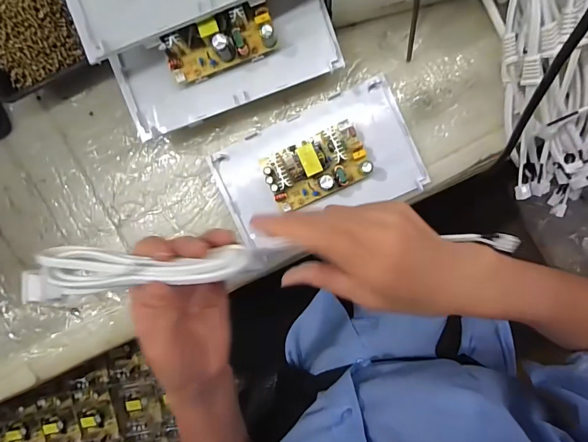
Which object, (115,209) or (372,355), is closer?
(115,209)

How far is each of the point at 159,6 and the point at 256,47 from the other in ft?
0.283

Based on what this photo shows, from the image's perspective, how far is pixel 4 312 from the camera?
0.420 metres

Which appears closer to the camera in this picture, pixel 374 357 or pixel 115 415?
pixel 374 357

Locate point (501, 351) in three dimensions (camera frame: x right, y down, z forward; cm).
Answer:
(27.3, 17.1, 48.9)

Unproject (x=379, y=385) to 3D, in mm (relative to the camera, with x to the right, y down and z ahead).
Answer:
(71, 138, 311)

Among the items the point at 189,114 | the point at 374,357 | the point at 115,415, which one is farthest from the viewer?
the point at 115,415

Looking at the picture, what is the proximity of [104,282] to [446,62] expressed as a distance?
36.3 centimetres

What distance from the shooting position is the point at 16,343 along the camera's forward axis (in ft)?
1.360

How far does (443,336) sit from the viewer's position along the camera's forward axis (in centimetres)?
45.2

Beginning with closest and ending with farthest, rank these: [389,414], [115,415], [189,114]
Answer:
[389,414]
[189,114]
[115,415]

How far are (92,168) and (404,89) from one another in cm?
33.8

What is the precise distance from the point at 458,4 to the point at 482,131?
128 millimetres

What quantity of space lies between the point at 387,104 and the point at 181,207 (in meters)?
0.239

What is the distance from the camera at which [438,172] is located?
374 mm

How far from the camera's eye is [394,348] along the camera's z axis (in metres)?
0.458

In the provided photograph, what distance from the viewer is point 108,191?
1.313 feet

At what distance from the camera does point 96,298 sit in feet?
1.369

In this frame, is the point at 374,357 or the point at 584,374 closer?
the point at 584,374

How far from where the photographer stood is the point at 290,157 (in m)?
0.368

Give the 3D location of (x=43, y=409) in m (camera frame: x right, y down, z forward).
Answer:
(-0.446, 0.336, 0.661)

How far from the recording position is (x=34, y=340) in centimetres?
41.8

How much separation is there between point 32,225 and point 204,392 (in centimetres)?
27.1
